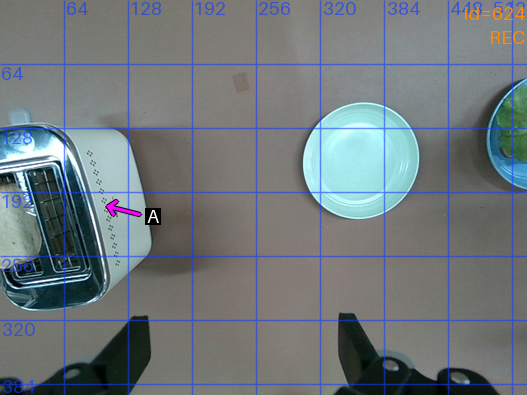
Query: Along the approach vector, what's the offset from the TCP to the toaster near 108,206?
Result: 290 mm.
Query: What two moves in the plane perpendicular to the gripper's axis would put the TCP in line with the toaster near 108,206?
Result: 214 mm left; 28 mm up.
